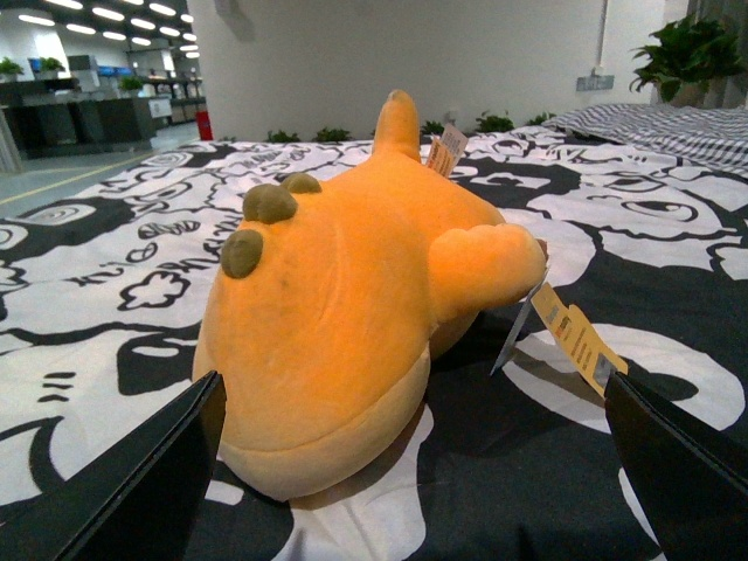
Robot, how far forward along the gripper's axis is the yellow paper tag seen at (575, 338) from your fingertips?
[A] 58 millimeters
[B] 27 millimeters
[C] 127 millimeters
[C] 127 millimeters
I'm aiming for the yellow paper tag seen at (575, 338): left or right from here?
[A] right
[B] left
[A] right
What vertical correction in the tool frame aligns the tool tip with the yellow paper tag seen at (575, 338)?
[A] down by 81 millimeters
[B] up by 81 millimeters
[A] down by 81 millimeters
